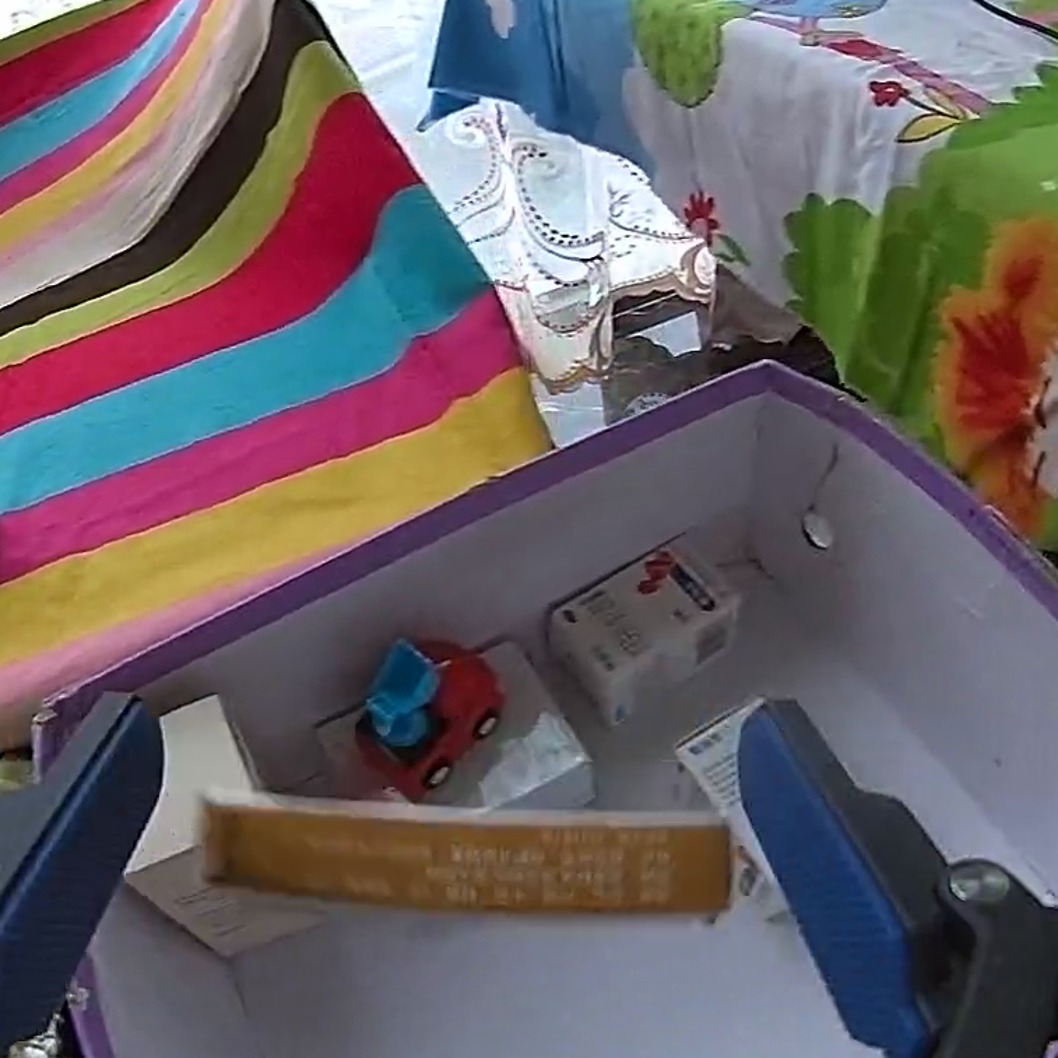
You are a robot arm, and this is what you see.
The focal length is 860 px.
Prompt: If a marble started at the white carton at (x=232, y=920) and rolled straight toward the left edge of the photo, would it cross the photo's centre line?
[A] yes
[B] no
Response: [B] no

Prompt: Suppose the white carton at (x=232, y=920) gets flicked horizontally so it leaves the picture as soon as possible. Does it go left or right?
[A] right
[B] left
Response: [B] left

